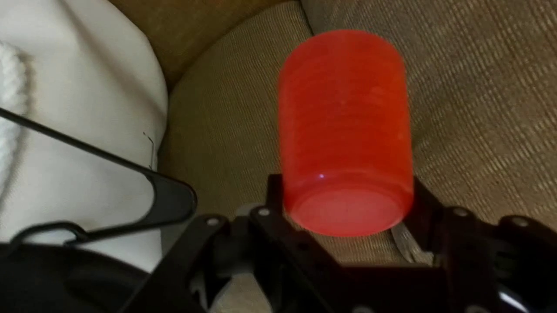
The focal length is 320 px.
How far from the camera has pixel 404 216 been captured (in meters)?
0.147

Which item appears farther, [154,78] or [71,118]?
[154,78]

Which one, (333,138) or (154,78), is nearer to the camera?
(333,138)

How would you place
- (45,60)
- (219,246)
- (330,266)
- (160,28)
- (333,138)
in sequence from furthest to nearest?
(160,28) > (45,60) > (333,138) > (219,246) > (330,266)

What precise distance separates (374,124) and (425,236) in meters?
0.052

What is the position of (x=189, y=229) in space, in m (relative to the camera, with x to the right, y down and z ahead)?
(-0.031, 0.025, 0.110)

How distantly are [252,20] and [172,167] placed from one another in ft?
0.838

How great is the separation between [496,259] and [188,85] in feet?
1.573

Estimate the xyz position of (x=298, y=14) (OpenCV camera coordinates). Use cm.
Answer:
(2.5, -20.0, 44.7)

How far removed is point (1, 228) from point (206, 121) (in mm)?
259

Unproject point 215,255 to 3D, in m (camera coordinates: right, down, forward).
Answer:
(-0.022, 0.034, 0.109)

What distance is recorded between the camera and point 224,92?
0.449 metres

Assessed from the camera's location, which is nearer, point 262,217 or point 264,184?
point 262,217

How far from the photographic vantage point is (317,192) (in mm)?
133

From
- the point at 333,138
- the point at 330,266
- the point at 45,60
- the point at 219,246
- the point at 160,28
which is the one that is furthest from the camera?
the point at 160,28

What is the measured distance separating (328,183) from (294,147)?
25 mm

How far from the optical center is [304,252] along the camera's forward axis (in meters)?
0.092

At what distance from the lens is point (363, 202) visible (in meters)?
0.136

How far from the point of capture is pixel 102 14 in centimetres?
42.0

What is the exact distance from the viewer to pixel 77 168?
0.315 m

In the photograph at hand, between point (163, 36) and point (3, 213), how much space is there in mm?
330

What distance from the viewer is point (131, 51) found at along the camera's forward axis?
46.7cm

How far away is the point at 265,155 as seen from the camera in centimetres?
40.3
